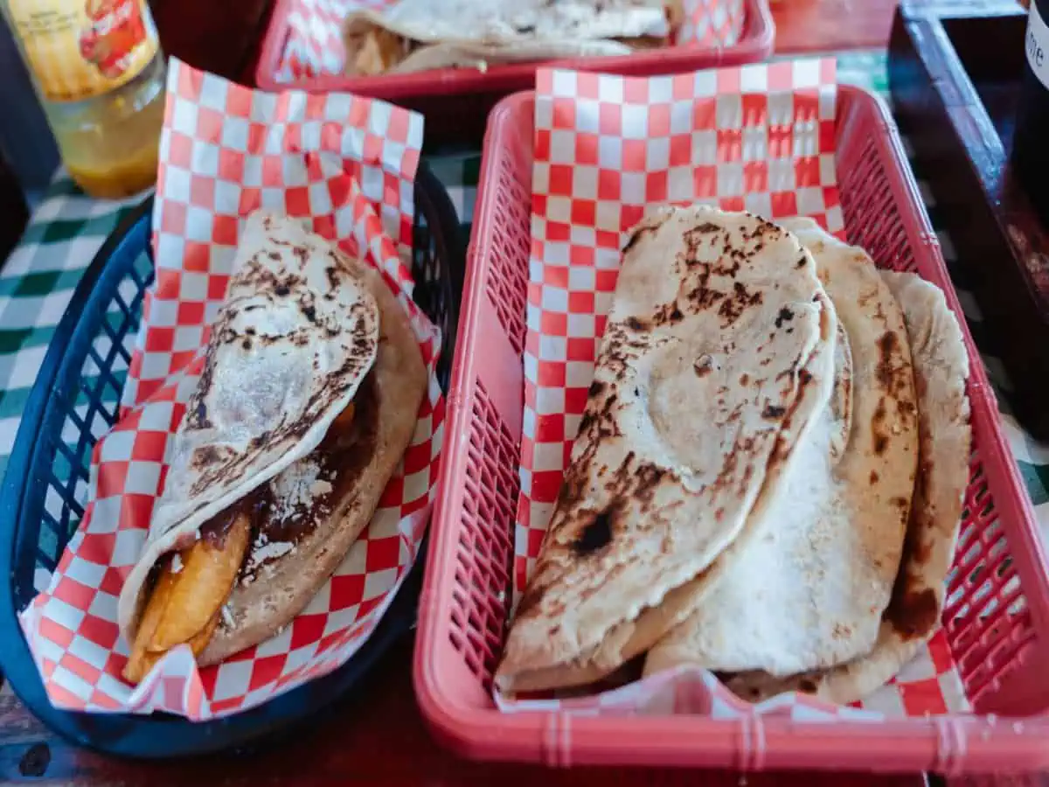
From the camera's point of view, is the folded flour tortilla at column 676, row 437 or the checkered paper napkin at column 580, row 269 farther away? Answer: The checkered paper napkin.
For the red and white checkered paper liner at column 179, row 310 and pixel column 789, row 318, which is farther from the camera? Answer: The red and white checkered paper liner at column 179, row 310.
Estimate depth: pixel column 1027, row 367. Answer: 17.2 inches.
What's the camera's distance to pixel column 676, row 629? Answer: 14.3 inches.
What's the range from the camera to pixel column 1038, row 618? Answer: 13.9 inches.
